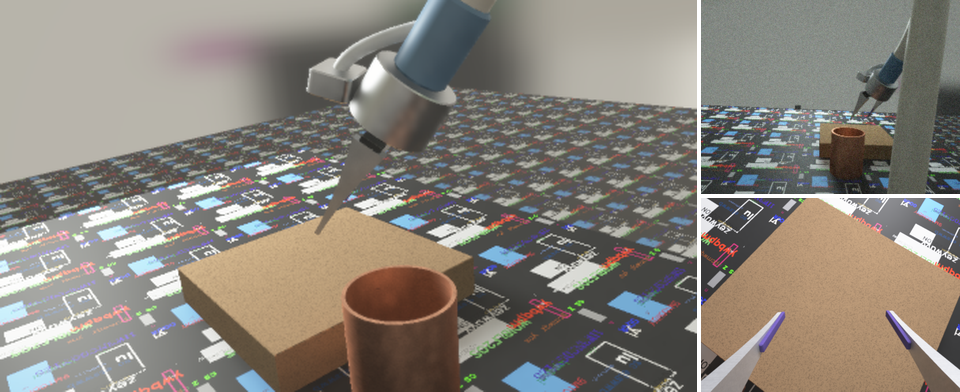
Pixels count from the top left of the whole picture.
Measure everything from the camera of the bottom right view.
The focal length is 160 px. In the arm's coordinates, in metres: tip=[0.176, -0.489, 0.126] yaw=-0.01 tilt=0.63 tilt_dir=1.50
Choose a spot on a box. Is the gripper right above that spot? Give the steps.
Box: at (831, 306)
Going straight down, the gripper lands at: (833, 322)
Error right in the image ≈ -0.003 m
Error up in the image ≈ 0.018 m
Image right, in the arm's axes = (cos(yaw), sin(yaw)) = (cos(-0.01), sin(-0.01)) = (1.000, -0.010)
Image up, in the arm's axes = (-sin(yaw), cos(yaw)) = (0.010, 1.000)
Move = error right × image right + error up × image up = -0.003 × (1.000, -0.010) + 0.018 × (0.010, 1.000) = (-0.003, 0.018) m
New position = tip + move = (0.176, -0.489) + (-0.003, 0.018) = (0.173, -0.471) m
Distance to move = √((-0.003)² + 0.018²) = 0.018 m
Lined up (within 0.02 m)? 0.018 < 0.02, so yes
